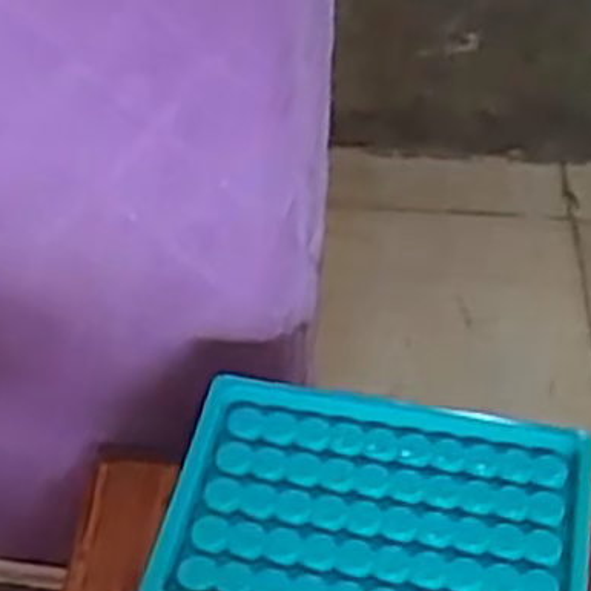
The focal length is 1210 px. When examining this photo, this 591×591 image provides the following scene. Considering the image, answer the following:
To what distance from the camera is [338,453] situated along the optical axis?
40.9cm

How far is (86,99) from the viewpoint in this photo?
41.2cm

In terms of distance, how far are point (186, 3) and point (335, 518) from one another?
0.17 m

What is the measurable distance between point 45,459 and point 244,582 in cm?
15.1

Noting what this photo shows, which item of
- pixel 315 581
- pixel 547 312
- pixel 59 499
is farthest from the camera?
pixel 547 312

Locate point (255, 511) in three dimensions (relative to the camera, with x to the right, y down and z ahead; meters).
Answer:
(-0.013, 0.070, 0.390)

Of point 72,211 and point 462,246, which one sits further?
point 462,246

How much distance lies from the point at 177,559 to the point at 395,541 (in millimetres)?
69

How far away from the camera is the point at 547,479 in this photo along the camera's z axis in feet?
1.31

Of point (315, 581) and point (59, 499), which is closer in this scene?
point (315, 581)

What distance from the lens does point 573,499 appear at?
0.39 meters

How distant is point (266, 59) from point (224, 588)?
0.577 ft

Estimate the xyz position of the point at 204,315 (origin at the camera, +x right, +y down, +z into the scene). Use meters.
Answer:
(-0.034, 0.008, 0.458)

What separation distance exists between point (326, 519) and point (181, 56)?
0.16 meters

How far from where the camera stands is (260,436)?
0.41 metres

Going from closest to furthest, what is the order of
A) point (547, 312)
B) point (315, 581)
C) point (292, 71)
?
point (315, 581) → point (292, 71) → point (547, 312)

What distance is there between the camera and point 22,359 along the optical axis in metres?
0.46

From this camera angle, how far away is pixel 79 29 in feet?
1.31

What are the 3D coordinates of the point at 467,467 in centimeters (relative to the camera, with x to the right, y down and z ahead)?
(5.8, 5.8, 40.4)

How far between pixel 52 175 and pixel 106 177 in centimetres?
1.8

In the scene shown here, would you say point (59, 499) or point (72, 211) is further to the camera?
point (59, 499)

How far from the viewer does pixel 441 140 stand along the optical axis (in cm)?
177.9

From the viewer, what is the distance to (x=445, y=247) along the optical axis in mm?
1435
